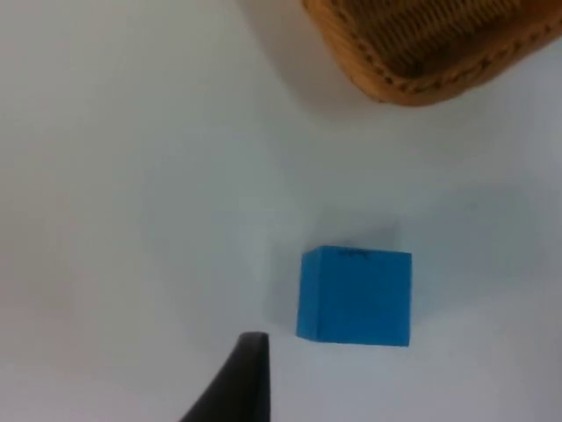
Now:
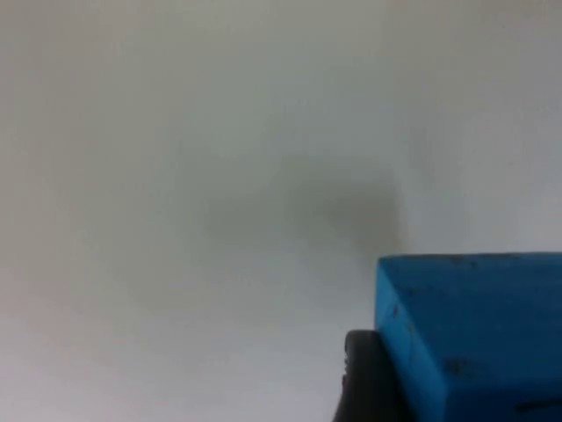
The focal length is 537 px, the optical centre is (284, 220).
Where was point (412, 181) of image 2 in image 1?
[367, 238]
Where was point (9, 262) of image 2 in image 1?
[172, 278]
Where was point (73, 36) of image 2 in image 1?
[206, 176]
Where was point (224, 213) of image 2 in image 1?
[272, 254]
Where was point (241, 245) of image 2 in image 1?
[281, 271]
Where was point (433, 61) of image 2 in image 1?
[369, 180]
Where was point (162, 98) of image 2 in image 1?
[243, 200]
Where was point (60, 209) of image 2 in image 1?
[196, 252]
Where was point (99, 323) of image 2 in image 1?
[212, 310]
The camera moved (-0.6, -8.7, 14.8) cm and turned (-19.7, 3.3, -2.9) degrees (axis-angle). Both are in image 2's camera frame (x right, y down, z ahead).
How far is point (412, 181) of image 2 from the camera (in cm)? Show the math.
In image 1: (367, 238)
Lens distortion: small
Without the rotation = (367, 238) rotated by (19.7, -3.3, 2.9) degrees = (342, 52)
Shift in y = 52 - 181 = -129 px
Pixels from centre = 52 - 220 = -168 px
Depth = (focal length * move down - pixels from centre * move ahead) / shift = (537 * (-8.7) - (-168) * 14.8) / (-129) = (-4671.9 - (-2486.4)) / (-129) = -2185.5 / (-129) = 16.9 cm
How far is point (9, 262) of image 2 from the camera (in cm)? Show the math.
In image 1: (172, 278)
Lens distortion: small
Without the rotation = (172, 278) rotated by (19.7, -3.3, 2.9) degrees = (138, 83)
Shift in y = 83 - 262 = -179 px
Pixels from centre = 83 - 220 = -137 px
Depth = (focal length * move down - pixels from centre * move ahead) / shift = (537 * (-8.7) - (-137) * 14.8) / (-179) = (-4671.9 - (-2027.6)) / (-179) = -2644.3 / (-179) = 14.8 cm
